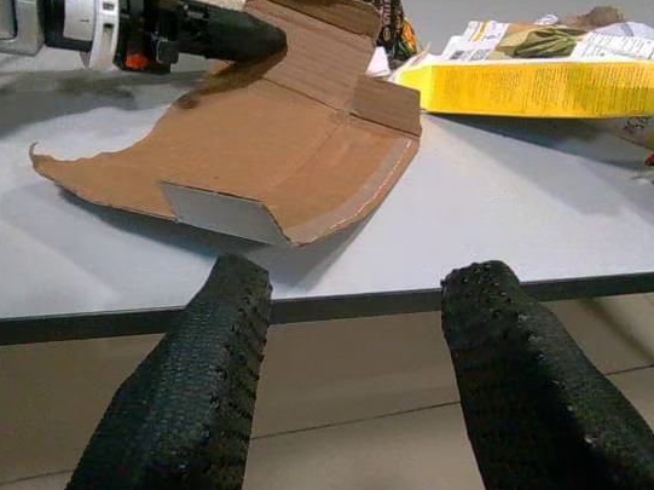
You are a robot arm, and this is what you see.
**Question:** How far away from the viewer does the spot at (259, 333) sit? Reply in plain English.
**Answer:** The spot at (259, 333) lies at roughly 89 millimetres from the camera.

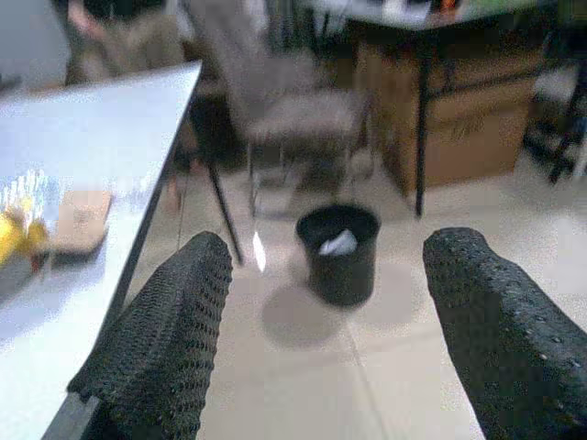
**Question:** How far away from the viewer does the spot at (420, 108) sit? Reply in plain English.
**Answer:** The spot at (420, 108) lies at roughly 1180 millimetres from the camera.

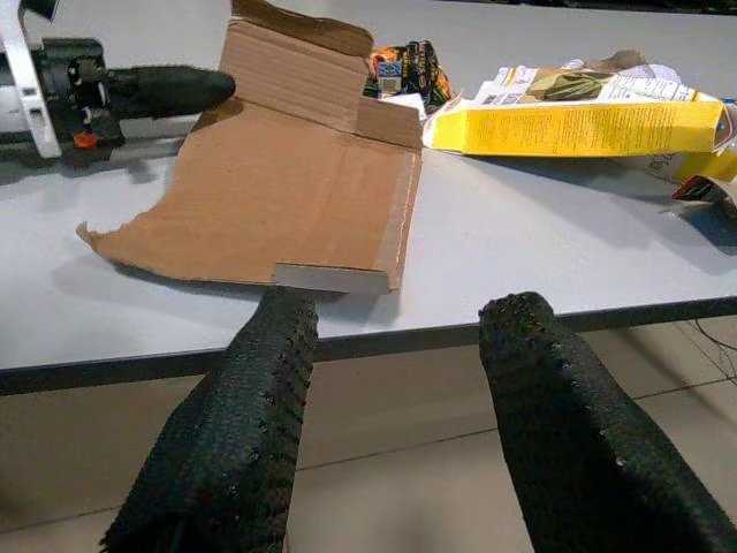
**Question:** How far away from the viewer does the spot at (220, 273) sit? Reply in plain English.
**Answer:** The spot at (220, 273) lies at roughly 221 millimetres from the camera.

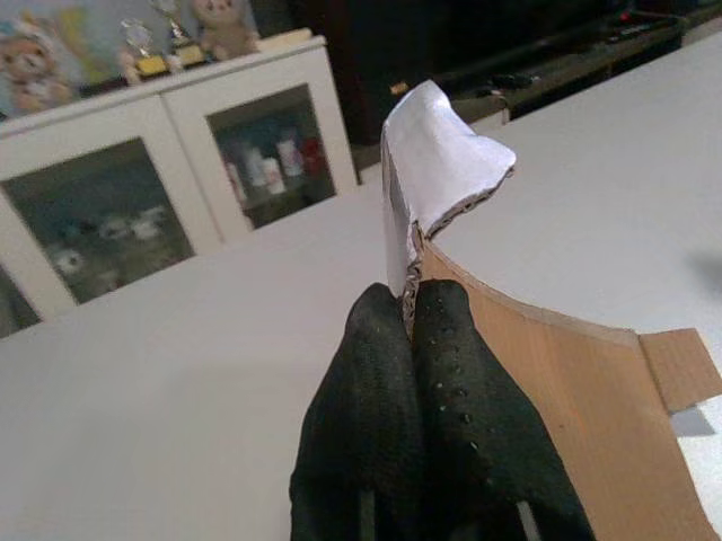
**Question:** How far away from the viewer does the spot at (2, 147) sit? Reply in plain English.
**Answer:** The spot at (2, 147) lies at roughly 743 millimetres from the camera.

